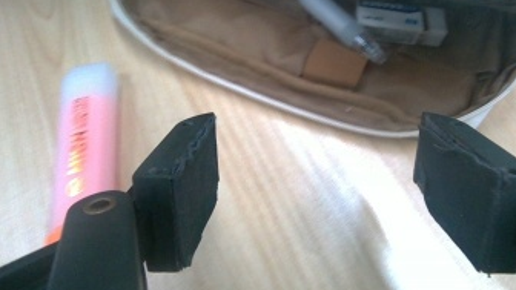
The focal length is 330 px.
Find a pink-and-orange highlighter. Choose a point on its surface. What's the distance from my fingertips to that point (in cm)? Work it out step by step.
Where the fingertips would meet: pixel (314, 141), depth ≈ 11.2 cm
Pink-and-orange highlighter: pixel (86, 160), depth ≈ 14.1 cm
Ahead = object depth - fingertip depth = 14.1 - 11.2 = 2.9 cm
Right of the fingertips ≈ -9.5 cm
Down from the fingertips ≈ 1.0 cm
Total distance = sqrt(ahead^2 + right^2 + down^2) = sqrt(2.9^2 + (-9.5)^2 + 1.0^2) = 10.0 cm
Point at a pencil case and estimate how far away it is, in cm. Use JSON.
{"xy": [201, 3], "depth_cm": 18.4}
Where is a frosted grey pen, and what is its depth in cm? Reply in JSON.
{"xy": [318, 5], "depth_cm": 16.8}
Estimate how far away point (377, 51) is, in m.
0.15
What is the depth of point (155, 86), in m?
0.17
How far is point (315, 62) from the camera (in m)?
0.16
